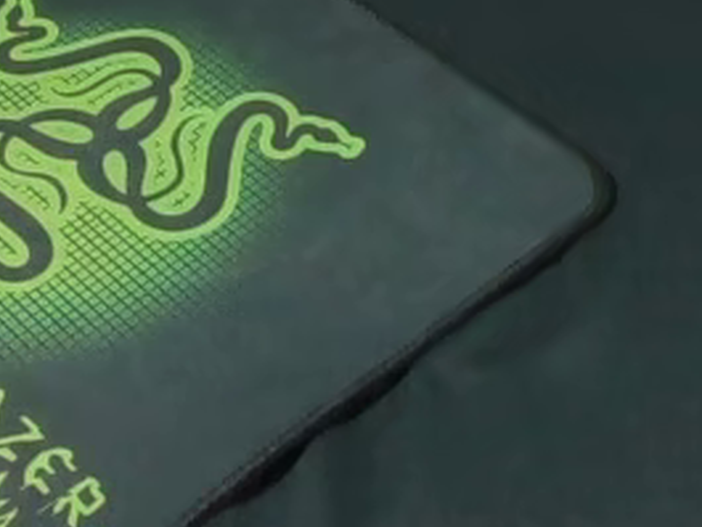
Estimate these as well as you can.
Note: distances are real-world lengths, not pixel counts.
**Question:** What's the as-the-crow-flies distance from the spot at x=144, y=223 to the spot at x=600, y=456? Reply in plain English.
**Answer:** 15.9 cm or so.

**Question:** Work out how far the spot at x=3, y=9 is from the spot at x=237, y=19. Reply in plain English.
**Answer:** Looks like 8.4 cm.

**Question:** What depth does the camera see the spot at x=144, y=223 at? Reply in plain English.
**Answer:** I'd estimate 49.6 cm.

